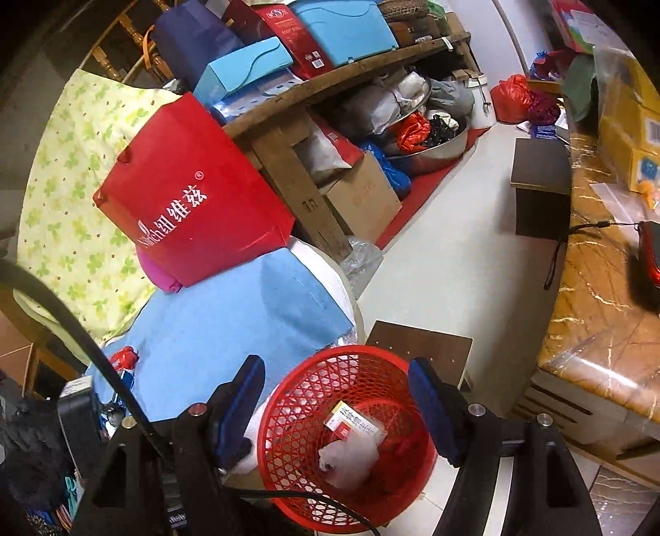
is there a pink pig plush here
No
Verify: the surface at [413, 493] has smaller depth from the camera than the surface at [312, 130].
Yes
Can you see the cloth?
Yes
